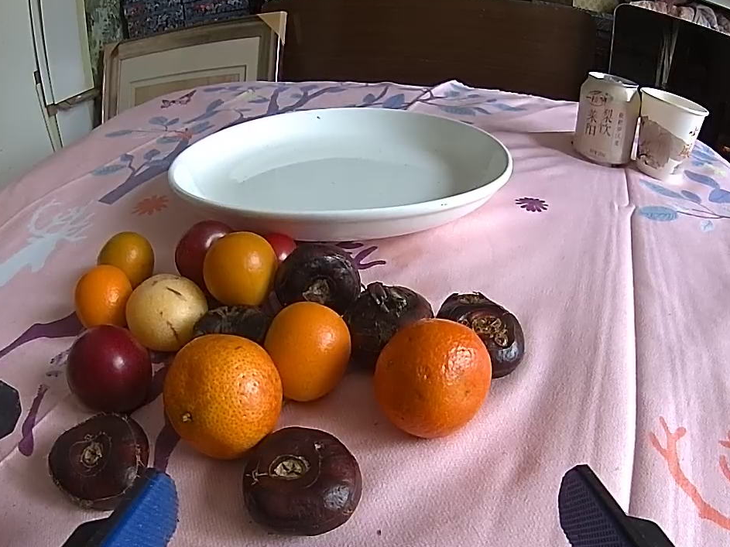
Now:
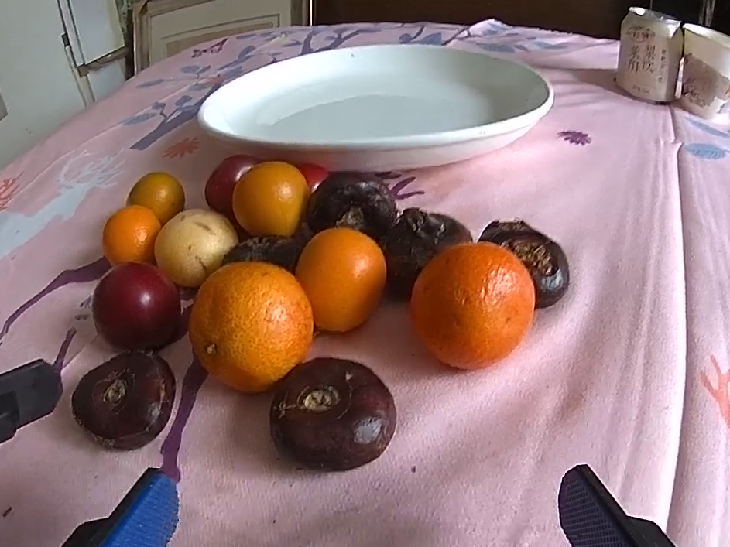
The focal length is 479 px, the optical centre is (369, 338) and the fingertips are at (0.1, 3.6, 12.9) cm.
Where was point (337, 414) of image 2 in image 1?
[307, 482]
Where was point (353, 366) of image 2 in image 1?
[320, 436]
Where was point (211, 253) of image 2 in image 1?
[182, 319]
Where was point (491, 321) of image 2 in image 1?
[451, 395]
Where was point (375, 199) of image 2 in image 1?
[340, 272]
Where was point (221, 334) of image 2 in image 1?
[196, 404]
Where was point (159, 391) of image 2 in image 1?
[135, 456]
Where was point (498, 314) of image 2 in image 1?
[458, 388]
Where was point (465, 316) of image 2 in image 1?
[427, 391]
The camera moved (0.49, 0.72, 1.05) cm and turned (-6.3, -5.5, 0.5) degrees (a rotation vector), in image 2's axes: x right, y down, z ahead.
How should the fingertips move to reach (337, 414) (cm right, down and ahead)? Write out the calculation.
In image 1: (307, 482)
Lens distortion: small
With the camera's turn undone = (307, 482) rotated by (6.3, 5.5, -0.5) degrees = (355, 426)
Shift in x = 355 - 337 = 18 px
Pixels from centre = 355 - 369 = -14 px
Depth = (focal length × move right - pixels from centre × move ahead) / shift = (479 × 0.49 - (-14) × 1.05) / 18 = (234.71 - (-14.7)) / 18 = 249.41 / 18 = 13.9 cm
Right of the camera = (x - centre x) × depth / focal length = (337 - 369) × 13.9 / 479 = -0.9 cm
Down from the camera = (y - centre y) × depth / focal length = (414 - 338) × 13.9 / 479 = 2.2 cm
Offset = (right, down, depth) - fingertips = (-0.9, 2.2, 13.9) - (0.1, 3.6, 12.9) = (-1.0, -1.4, 1.0) cm
Between the fingers? maybe
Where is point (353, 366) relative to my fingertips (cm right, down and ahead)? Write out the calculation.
In image 1: (320, 436)
Lens distortion: too large to triangulate
Depth by eye ≈ 16.2 cm
Right of the camera = (x - centre x) × depth / focal length = (353 - 369) × 16.2 / 479 = -0.5 cm
Down from the camera = (y - centre y) × depth / focal length = (366 - 338) × 16.2 / 479 = 0.9 cm
Offset = (right, down, depth) - fingertips = (-0.5, 0.9, 16.2) - (0.1, 3.6, 12.9) = (-0.6, -2.7, 3.3) cm
Between the fingers? no
